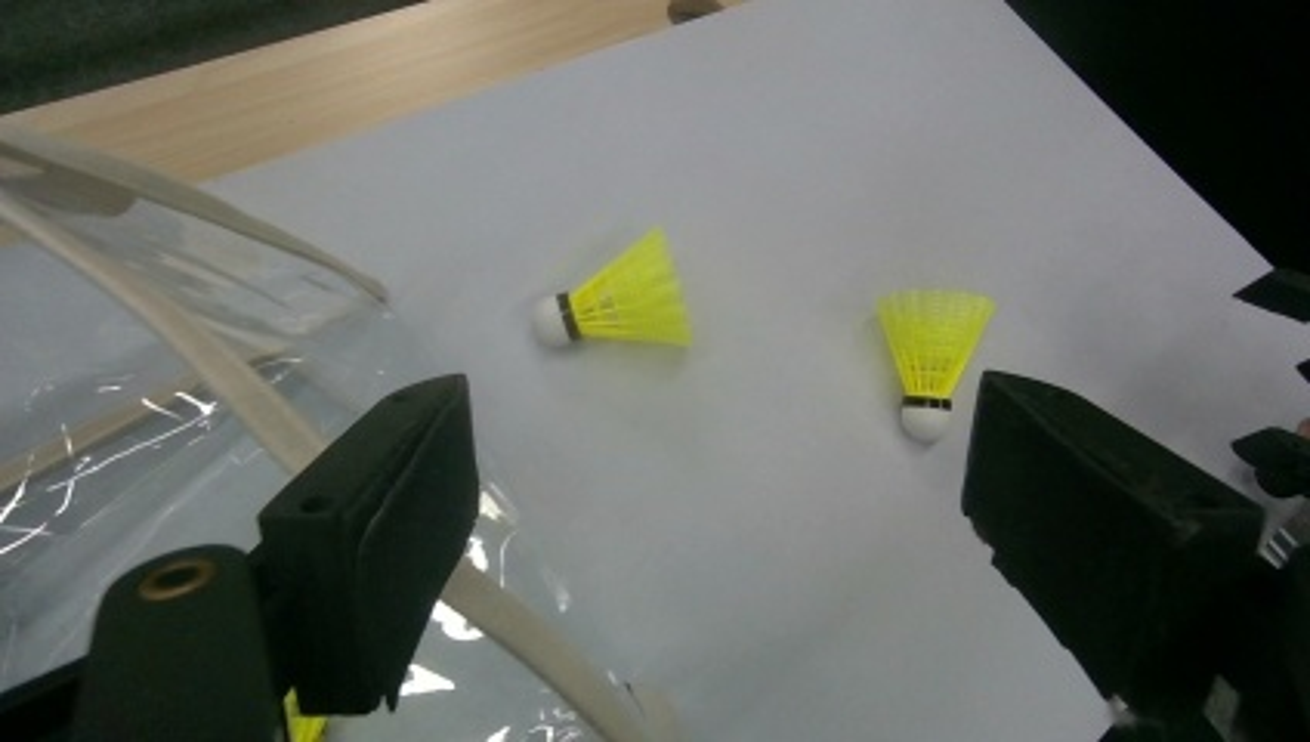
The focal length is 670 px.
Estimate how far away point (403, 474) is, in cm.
7.4
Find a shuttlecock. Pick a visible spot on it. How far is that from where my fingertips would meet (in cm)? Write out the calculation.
Where the fingertips would meet: pixel (713, 415), depth ≈ 11.4 cm
Shuttlecock: pixel (934, 319), depth ≈ 36.4 cm
Ahead = object depth − fingertip depth = 36.4 − 11.4 = 25.0 cm
Right of the fingertips ≈ 14.2 cm
Down from the fingertips ≈ -3.5 cm
Straight-line distance = √(ahead² + right² + down²) = √(25.0² + 14.2² + (-3.5)²) = 29.0 cm
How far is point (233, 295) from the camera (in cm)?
32.7
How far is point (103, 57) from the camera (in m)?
1.13
